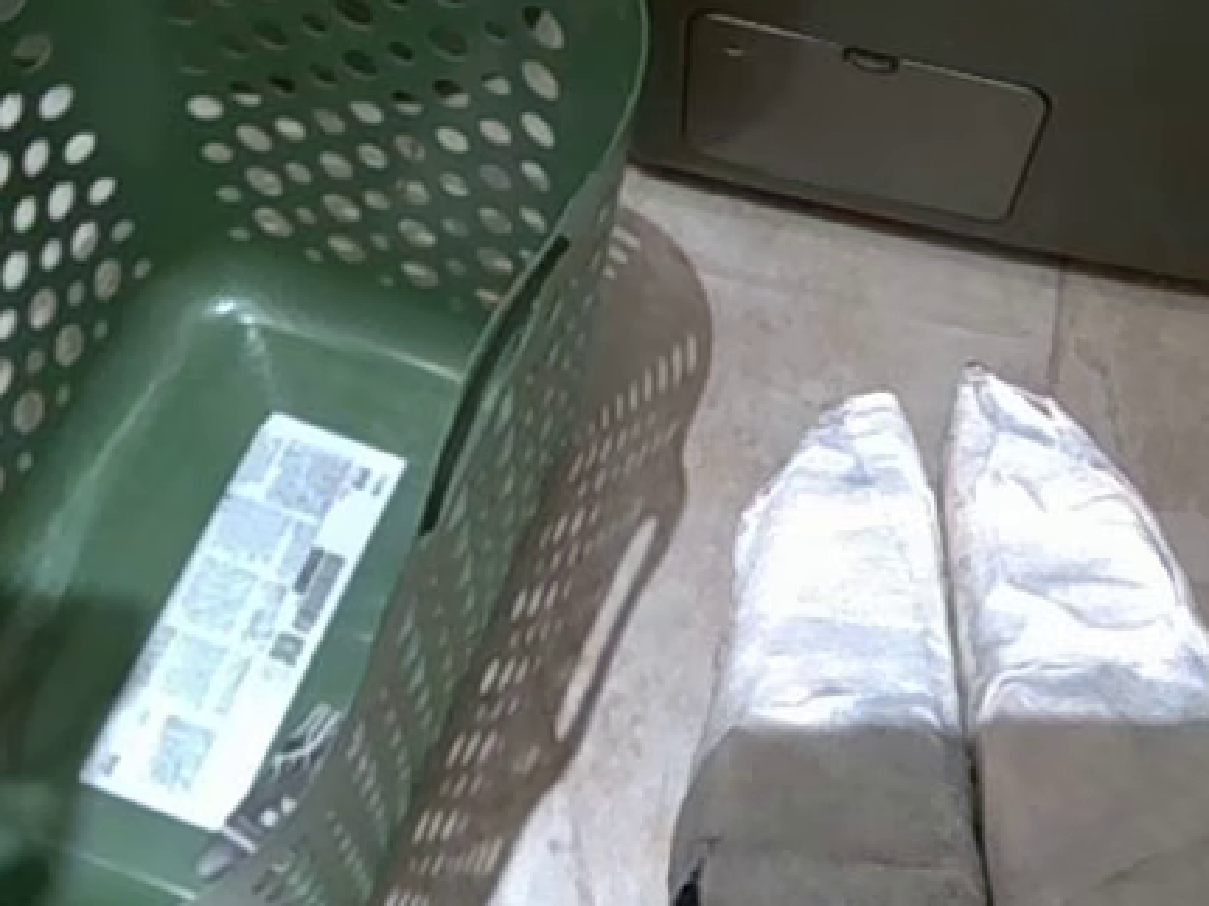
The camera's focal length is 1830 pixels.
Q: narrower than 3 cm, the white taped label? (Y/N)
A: N
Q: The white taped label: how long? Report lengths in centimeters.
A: 19.1
